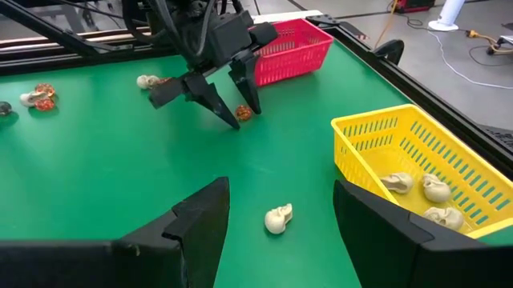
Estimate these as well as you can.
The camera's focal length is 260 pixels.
- Is the arm lined up on the cream skull seen at (279, 218), give or take 5 cm?
- No
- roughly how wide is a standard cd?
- a standard cd is about 12 centimeters across.
- What is the projected distance from the fingertips to the cream skull seen at (279, 218) along the approach direction?
- About 10.8 cm
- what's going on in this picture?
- robot grippers are working over a green tabletop with small skull-shaped objects scattered on it and a yellow basket holding a few more.
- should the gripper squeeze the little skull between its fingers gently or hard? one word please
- gently
